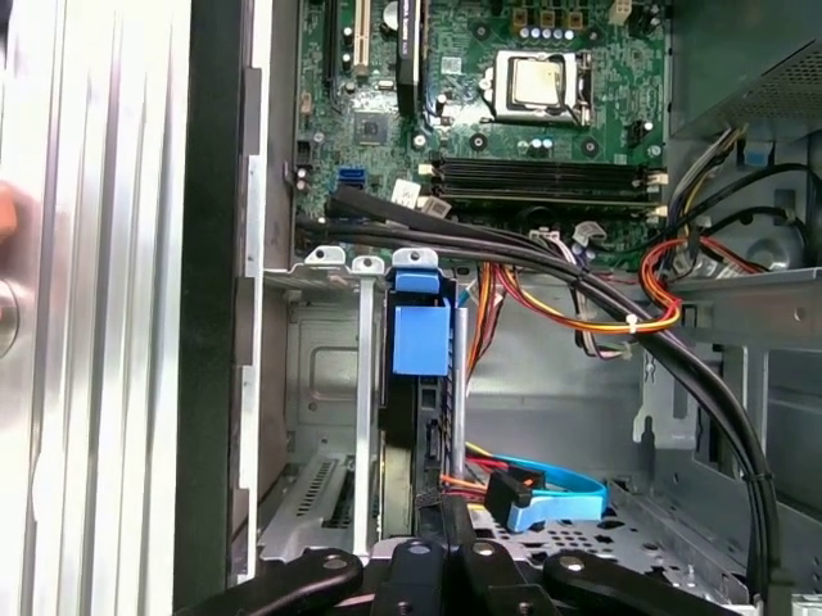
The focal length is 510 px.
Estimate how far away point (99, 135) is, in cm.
34.9
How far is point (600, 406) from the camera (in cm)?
35.3
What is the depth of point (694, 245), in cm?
29.6
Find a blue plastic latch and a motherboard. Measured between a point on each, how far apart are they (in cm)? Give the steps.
Blue plastic latch: pixel (420, 326), depth ≈ 19.3 cm
Motherboard: pixel (501, 108), depth ≈ 33.2 cm
Offset in the image plane ≈ 15.0 cm
Depth offset = 33.2 − 19.3 = 13.9 cm
Straight-line distance = √(offset in the image plane² + depth offset²) = √(15.0² + 13.9²) = 20.5 cm
